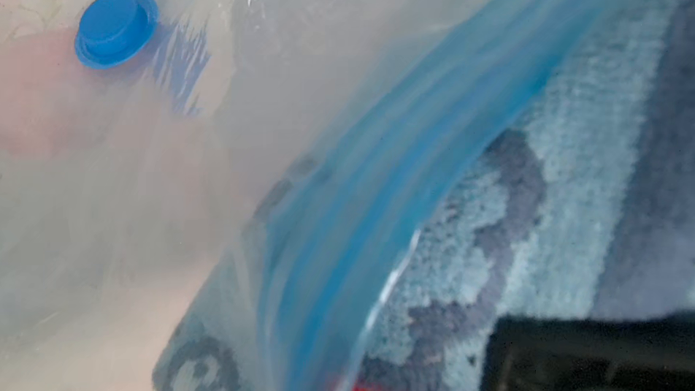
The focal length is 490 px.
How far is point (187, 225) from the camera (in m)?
0.261
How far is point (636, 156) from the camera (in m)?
0.076
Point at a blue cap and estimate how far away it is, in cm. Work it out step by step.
Pixel: (114, 28)
Opposite edges: (78, 29), (155, 29)
Span in pixels = 155 - 78 = 77 px
Actual span ~ 4.2 cm
Distance from the camera = focal length * actual span / span in pixels = 490 * 4.2 / 77 = 26.7 cm
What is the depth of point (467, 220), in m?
0.088
